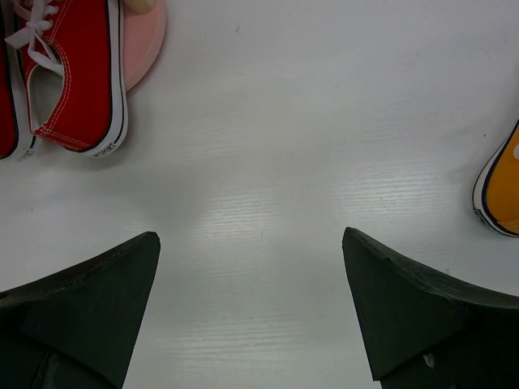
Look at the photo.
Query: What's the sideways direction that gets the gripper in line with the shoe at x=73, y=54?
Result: Left.
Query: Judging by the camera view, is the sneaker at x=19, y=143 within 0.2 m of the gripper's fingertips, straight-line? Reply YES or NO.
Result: NO.
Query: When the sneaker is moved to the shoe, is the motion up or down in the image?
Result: Up.
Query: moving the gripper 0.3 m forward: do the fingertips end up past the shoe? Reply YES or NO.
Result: YES.
